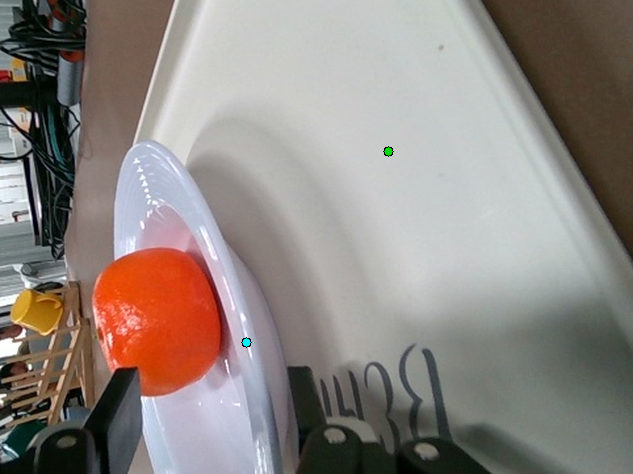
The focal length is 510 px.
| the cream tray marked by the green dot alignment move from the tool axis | 2.0 in to the right, then 3.0 in up. |
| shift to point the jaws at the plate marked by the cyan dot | 0.4 in to the right, then 0.6 in up. |
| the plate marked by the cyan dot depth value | 6.4 in. |
